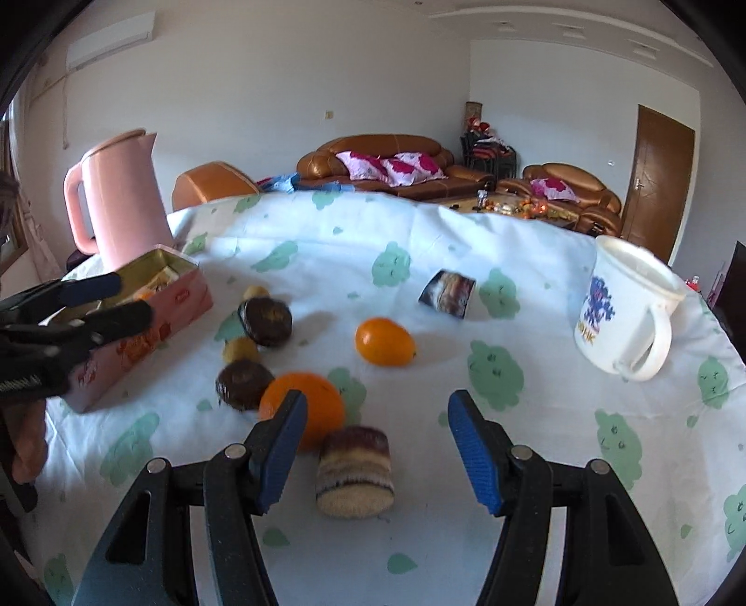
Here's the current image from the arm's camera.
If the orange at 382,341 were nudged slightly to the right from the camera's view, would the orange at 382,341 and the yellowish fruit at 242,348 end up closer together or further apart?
further apart

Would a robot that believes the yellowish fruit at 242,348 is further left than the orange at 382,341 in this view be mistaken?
no

